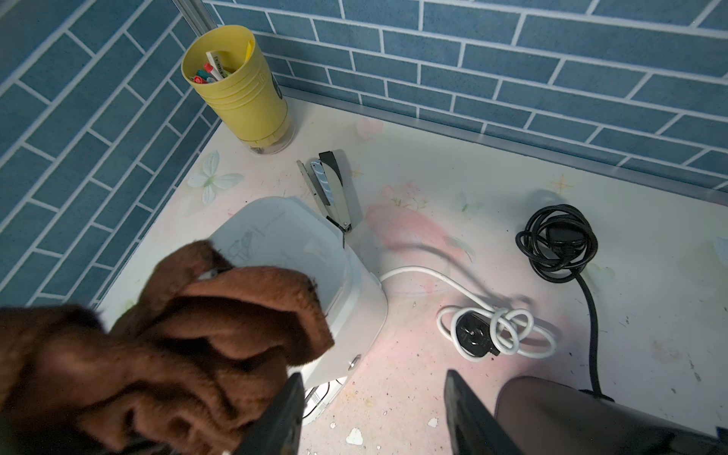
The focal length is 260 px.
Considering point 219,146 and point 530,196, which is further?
point 219,146

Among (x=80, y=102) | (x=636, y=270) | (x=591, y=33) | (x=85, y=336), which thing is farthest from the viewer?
(x=80, y=102)

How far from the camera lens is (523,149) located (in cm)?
44.3

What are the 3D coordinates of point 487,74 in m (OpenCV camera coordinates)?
(0.179, -0.226, 0.382)

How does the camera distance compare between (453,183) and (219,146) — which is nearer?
(453,183)

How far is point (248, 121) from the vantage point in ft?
1.382

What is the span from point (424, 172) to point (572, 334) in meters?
0.301

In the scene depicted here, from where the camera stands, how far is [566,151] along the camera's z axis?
1.421 feet

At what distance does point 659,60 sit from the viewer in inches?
11.32

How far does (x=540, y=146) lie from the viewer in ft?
1.463

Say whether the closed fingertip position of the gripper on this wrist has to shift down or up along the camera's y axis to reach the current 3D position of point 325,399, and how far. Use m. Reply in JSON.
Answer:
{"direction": "down", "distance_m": 0.150}

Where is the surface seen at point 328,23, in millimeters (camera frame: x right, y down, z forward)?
(-63, -321, 413)

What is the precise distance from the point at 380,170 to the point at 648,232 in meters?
0.405

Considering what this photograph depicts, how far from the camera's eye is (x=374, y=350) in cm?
35.9

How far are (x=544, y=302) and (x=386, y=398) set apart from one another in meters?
0.247

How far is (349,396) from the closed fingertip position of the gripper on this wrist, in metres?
0.292

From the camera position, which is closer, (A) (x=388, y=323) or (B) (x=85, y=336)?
(B) (x=85, y=336)

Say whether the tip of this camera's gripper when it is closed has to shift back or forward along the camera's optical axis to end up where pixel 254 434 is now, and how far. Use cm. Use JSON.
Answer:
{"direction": "back", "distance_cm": 2.8}

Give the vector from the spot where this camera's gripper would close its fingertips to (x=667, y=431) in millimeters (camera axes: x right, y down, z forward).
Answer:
(172, 54, 51)

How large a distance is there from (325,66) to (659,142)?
0.541m

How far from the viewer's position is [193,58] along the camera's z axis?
0.392m

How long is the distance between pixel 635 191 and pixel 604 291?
16.5cm

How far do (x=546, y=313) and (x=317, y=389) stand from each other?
12.68 inches

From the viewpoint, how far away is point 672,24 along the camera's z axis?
261 mm

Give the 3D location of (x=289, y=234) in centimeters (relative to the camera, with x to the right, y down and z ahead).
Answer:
(-5.2, -0.1, 16.9)

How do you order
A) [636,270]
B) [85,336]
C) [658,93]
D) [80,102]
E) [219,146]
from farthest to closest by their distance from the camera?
[219,146]
[80,102]
[636,270]
[658,93]
[85,336]

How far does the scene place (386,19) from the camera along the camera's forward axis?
37.1 centimetres
